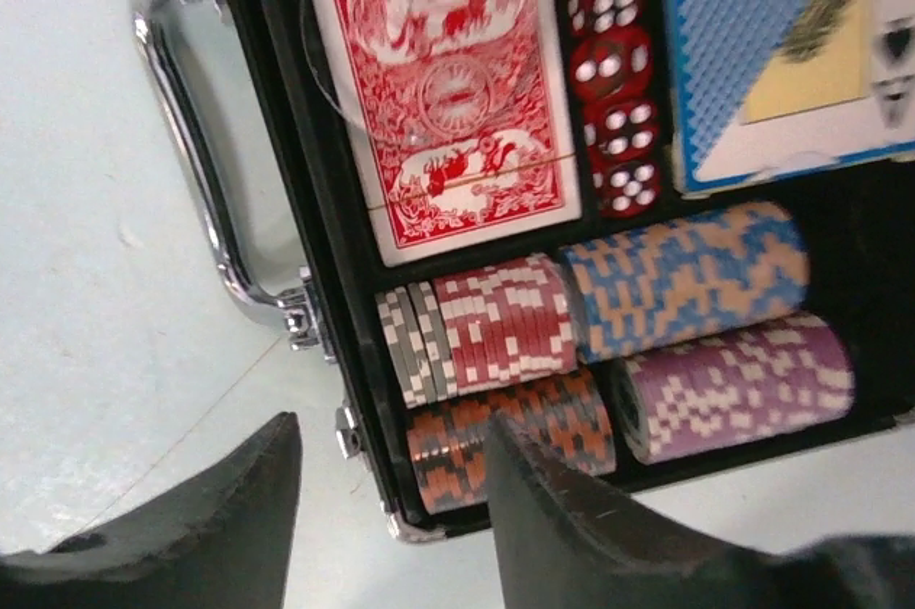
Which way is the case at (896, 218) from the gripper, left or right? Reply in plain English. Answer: Going by the photo, right.
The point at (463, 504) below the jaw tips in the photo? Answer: Yes.
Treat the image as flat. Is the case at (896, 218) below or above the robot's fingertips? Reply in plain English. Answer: The case at (896, 218) appears above the robot's fingertips in the image.
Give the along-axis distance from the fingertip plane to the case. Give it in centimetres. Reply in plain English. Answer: The case: 7.7 centimeters.
